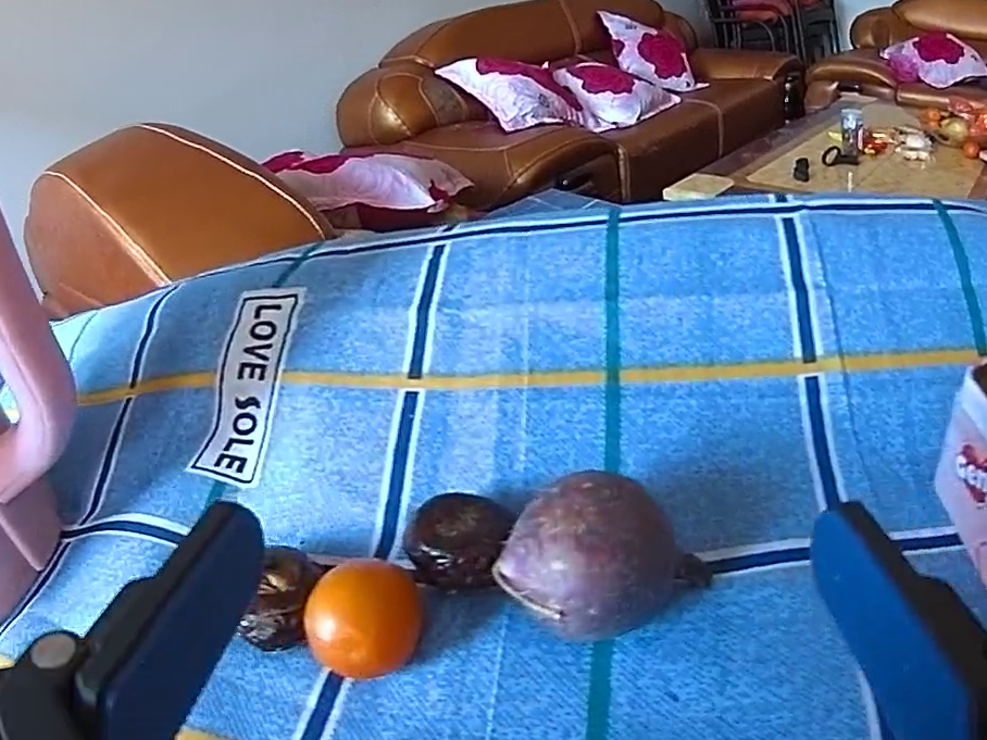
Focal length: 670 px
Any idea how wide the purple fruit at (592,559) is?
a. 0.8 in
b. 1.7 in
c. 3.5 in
b
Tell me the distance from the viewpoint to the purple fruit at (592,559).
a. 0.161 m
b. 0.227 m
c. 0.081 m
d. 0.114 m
a
